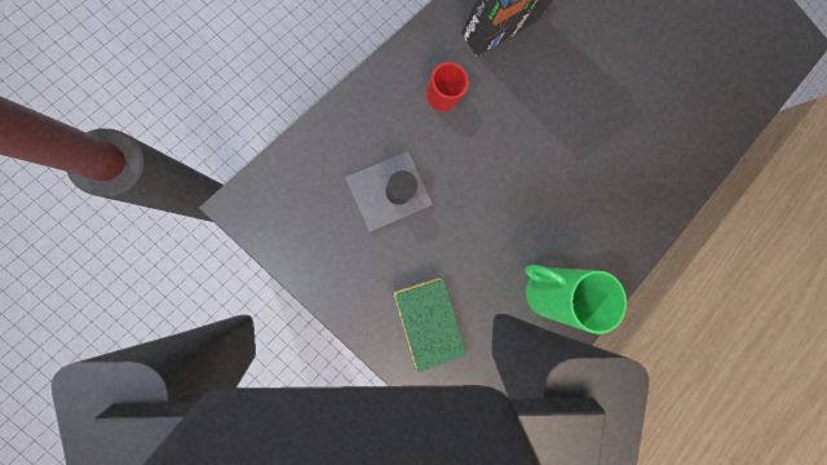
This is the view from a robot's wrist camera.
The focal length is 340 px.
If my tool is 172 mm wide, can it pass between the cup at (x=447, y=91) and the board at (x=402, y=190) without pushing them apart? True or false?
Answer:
false
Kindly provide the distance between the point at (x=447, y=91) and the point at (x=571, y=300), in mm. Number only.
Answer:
357
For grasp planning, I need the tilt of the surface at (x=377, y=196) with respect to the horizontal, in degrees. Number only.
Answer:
1
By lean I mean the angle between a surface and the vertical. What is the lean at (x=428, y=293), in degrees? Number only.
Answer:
89
